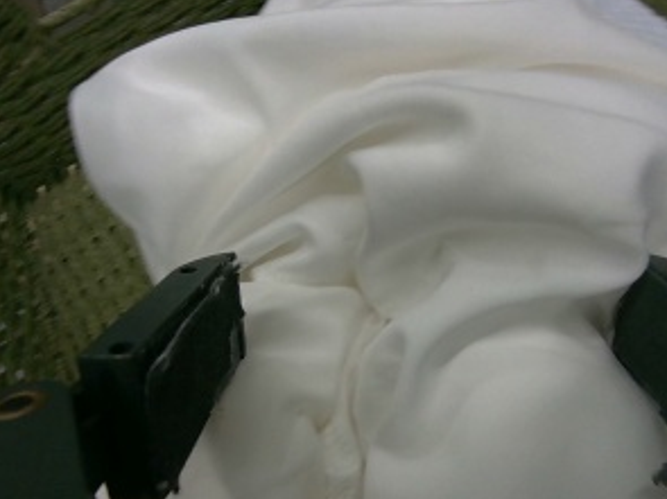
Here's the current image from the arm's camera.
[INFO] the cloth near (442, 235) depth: 8.5 centimeters
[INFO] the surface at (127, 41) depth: 26.3 centimeters
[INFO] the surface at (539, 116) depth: 7.8 centimeters
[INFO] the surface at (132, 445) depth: 7.1 centimeters
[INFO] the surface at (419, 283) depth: 8.9 centimeters
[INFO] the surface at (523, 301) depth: 7.9 centimeters
